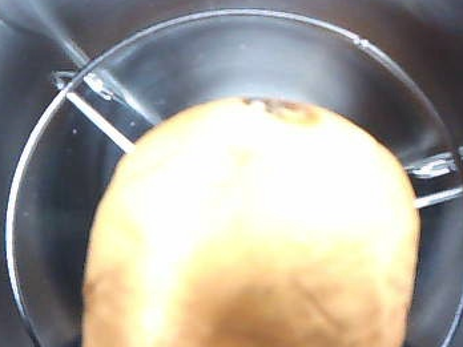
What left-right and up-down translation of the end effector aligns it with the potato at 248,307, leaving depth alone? 0.0 inches right and 1.3 inches up
